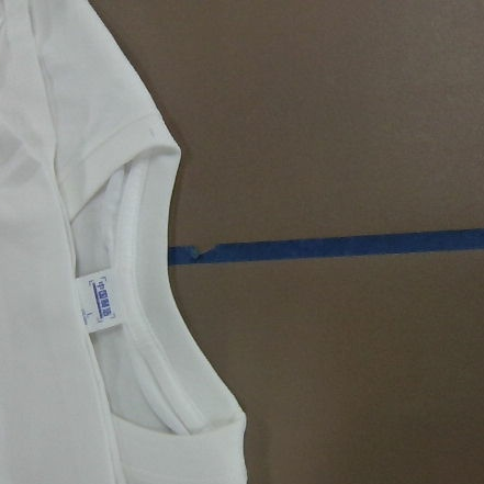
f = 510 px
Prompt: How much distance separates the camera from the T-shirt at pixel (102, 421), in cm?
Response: 25.9 centimetres

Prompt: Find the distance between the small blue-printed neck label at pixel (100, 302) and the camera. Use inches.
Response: 10.7 inches

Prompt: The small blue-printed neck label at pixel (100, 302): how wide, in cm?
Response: 2.0 centimetres

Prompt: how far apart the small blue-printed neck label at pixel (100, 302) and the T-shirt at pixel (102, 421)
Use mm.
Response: 62 millimetres

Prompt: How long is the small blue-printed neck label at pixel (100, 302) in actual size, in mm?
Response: 30 millimetres

